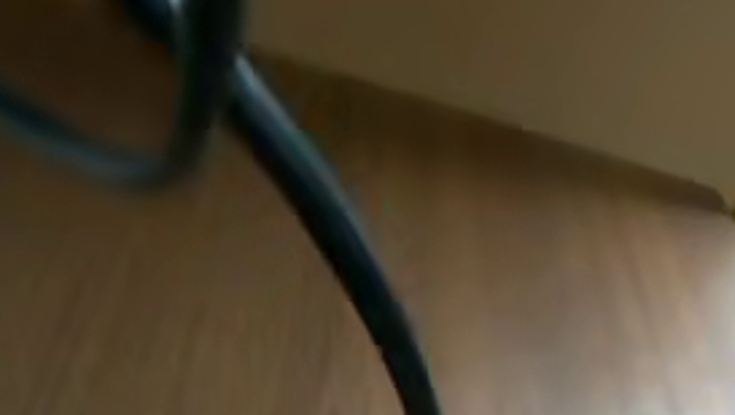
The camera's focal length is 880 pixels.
Q1. What's the depth to the point at (523, 316)? (Unit: inches)
A1. 24.3 inches

Q2. What's the depth to the point at (494, 101)? (Unit: inches)
A2. 31.7 inches

Q3. What's the depth to the point at (20, 327)? (Unit: inches)
A3. 19.6 inches

